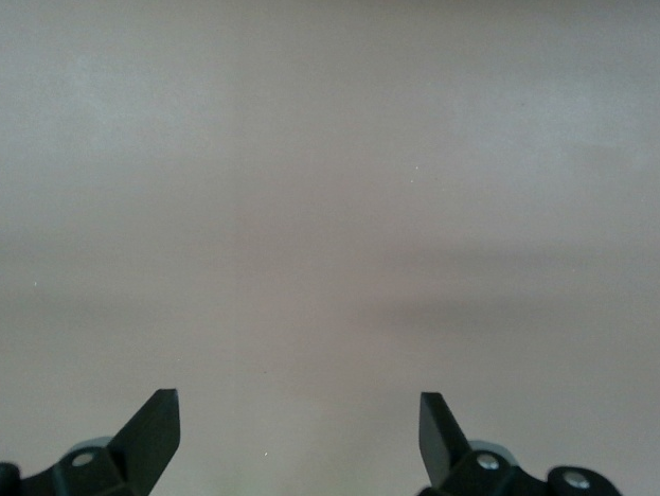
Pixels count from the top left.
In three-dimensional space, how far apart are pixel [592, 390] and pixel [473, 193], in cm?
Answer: About 37.7 cm apart.
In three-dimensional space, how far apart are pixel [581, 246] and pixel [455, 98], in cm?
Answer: About 28.4 cm apart.
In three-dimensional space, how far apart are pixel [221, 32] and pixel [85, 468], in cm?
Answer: About 53.3 cm apart.
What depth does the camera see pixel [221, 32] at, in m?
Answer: Its depth is about 0.516 m.
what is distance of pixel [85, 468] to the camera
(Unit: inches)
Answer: It's about 4.1 in away.
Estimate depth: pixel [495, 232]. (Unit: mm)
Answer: Looks like 583 mm.
